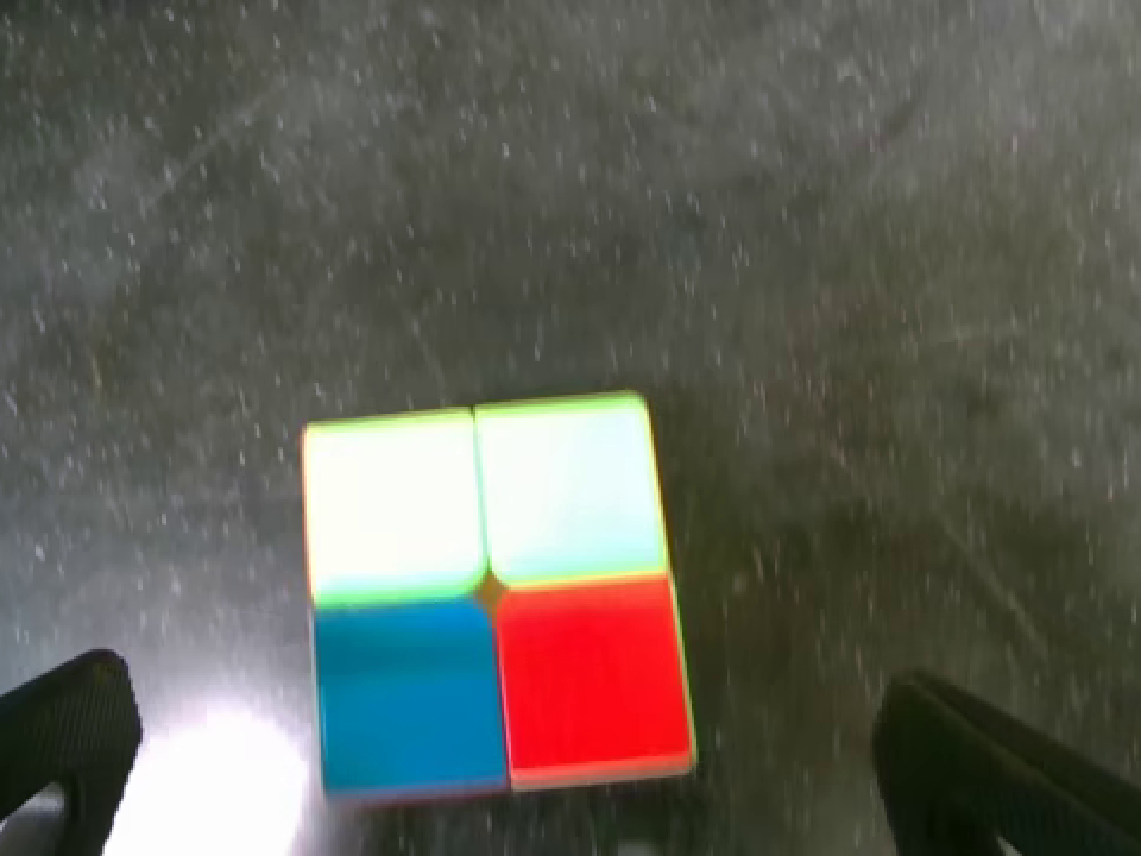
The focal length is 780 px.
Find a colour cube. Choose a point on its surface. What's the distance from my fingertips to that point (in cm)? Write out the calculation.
Where the fingertips would meet: pixel (509, 675), depth ≈ 9.9 cm
Colour cube: pixel (488, 555), depth ≈ 10.8 cm
Forward = object depth − fingertip depth = 10.8 − 9.9 = 0.9 cm
Right of the fingertips ≈ -0.3 cm
Down from the fingertips ≈ -1.4 cm
Straight-line distance = √(forward² + right² + down²) = √(0.9² + (-0.3)² + (-1.4)²) = 1.7 cm
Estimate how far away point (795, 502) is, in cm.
16.0
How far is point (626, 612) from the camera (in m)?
0.106
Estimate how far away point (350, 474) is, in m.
0.111
